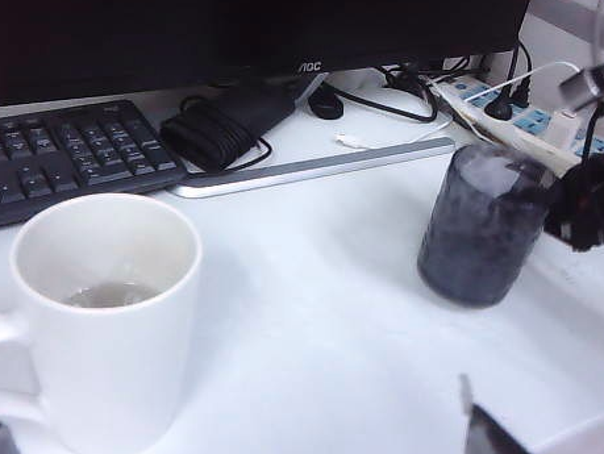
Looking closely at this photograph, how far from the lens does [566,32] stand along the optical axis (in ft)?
2.659

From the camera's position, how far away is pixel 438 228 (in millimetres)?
428

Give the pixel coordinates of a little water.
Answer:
(107,295)

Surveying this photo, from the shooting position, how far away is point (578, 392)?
41.5 cm

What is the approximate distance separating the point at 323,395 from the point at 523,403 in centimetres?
13.3

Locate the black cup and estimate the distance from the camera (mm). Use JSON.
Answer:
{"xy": [479, 227], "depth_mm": 402}

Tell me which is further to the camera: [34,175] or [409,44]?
[409,44]

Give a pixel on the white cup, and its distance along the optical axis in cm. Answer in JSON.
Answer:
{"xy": [112, 325], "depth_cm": 25.3}

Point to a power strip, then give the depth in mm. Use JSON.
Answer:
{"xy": [520, 120], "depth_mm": 774}

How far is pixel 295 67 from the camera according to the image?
53.7 centimetres

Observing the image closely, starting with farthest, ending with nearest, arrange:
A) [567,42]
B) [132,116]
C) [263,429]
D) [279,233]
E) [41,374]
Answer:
[567,42] → [132,116] → [279,233] → [263,429] → [41,374]

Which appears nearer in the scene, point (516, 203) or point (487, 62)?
point (516, 203)

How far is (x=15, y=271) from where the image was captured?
0.840 feet

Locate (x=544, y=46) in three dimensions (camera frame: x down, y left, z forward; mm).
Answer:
(-256, -344, 844)

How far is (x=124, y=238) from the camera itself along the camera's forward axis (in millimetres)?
317

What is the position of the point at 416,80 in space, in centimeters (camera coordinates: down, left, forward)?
(-18.6, -14.5, 75.2)

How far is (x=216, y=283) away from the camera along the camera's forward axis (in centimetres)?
43.9

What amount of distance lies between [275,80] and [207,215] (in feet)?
0.668

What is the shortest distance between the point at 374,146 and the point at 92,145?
282 mm

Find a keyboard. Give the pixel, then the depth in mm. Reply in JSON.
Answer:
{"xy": [5, 173], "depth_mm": 460}

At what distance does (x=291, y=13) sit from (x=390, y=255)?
0.725 ft

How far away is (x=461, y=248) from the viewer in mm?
419
